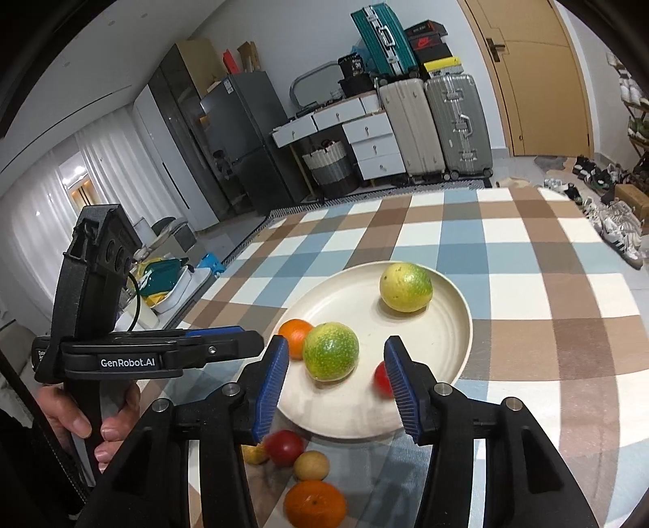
Query: how wide the yellow fruit @ (405, 286) is? Give it in centimeters.
Result: 5.1 cm
Query: Check whether the width of the green-yellow fruit @ (331, 356) is under 3 cm.
Result: no
Query: The cream plate or the small tan fruit @ (310, 464), which one's closer?
Result: the small tan fruit
